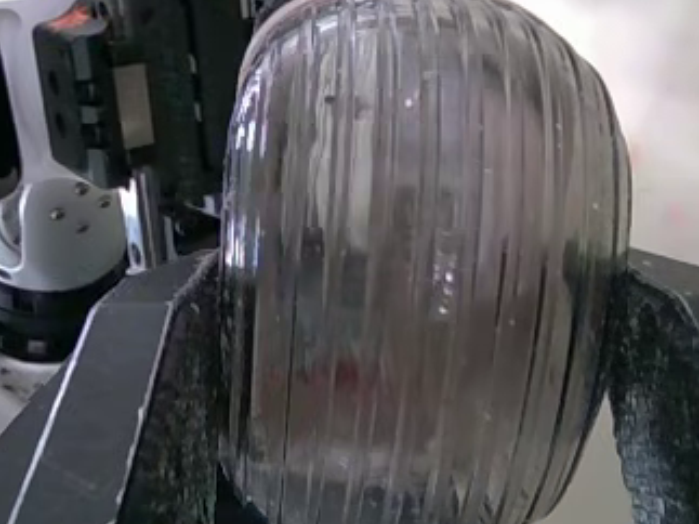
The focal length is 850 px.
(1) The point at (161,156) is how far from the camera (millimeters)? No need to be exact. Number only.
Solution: 205
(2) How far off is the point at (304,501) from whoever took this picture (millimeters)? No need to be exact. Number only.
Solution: 91
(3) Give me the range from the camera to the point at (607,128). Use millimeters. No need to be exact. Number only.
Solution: 90
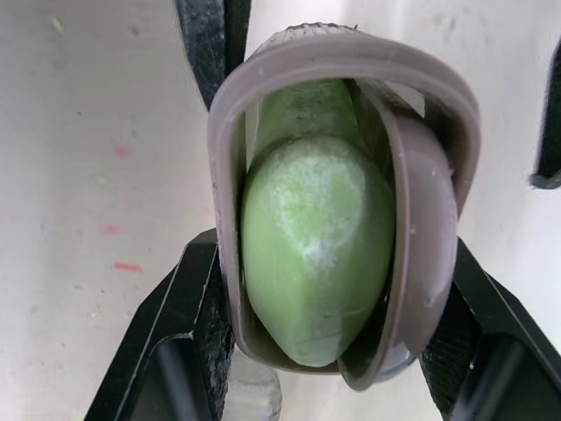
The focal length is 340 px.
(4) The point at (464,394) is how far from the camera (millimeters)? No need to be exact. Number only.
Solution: 61
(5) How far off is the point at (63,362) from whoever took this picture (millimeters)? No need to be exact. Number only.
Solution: 158
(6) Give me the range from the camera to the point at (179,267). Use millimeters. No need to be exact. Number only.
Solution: 67
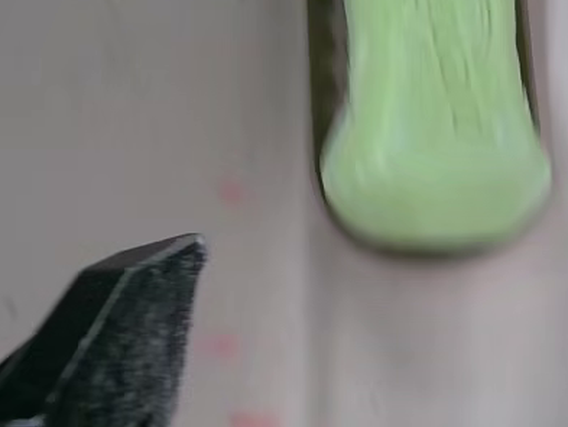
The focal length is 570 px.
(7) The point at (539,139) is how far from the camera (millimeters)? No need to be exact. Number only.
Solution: 136
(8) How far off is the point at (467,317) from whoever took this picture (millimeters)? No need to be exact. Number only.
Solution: 133
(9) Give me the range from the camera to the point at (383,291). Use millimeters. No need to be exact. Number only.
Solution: 134
